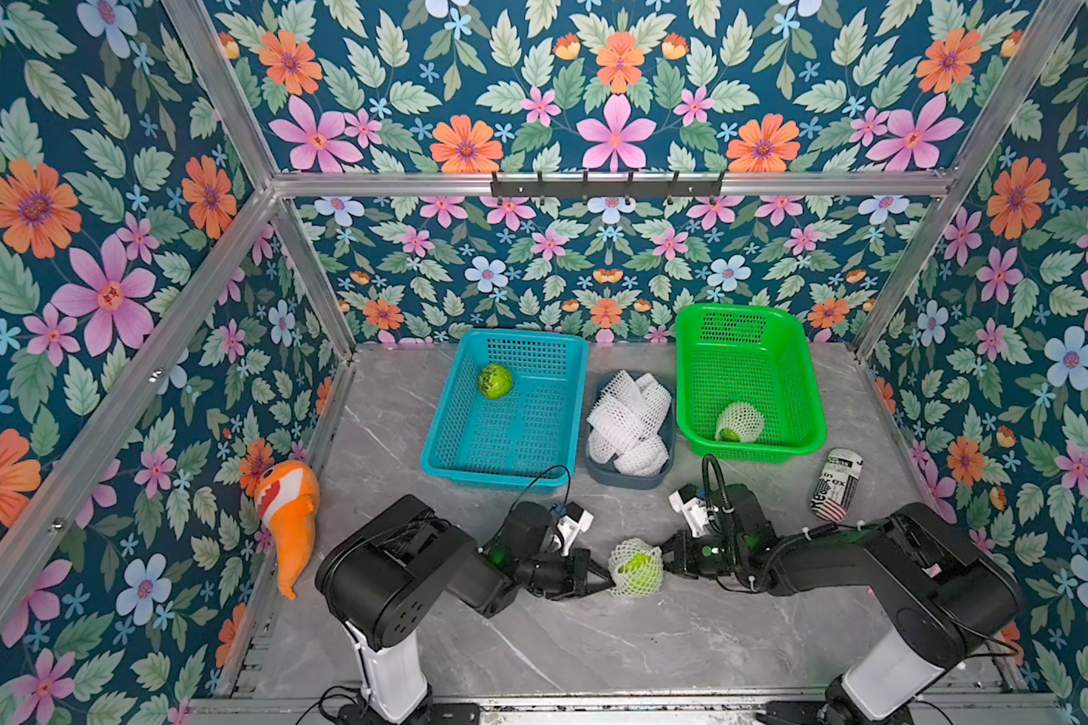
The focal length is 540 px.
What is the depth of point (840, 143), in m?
0.908
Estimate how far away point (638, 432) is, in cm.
102.7
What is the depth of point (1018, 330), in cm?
84.0
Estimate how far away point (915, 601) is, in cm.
47.1
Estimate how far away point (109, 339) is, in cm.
65.6
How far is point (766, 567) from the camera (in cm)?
68.7
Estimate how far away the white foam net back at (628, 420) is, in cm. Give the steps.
Physical size ≈ 19.7 cm
Edge pixels: (626, 470), (629, 371)
Size in the image = √((629 − 626)² + (470 − 371)²) = 99 px
Depth = focal length × physical size / size in the image = 540 × 19.7 / 99 = 107.5 cm
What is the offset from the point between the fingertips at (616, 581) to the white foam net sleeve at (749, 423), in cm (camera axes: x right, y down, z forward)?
25.4, -25.0, 12.2
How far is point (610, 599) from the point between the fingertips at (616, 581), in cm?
3.0
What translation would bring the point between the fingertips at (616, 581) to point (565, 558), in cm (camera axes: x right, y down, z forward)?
-8.2, -5.0, -4.2
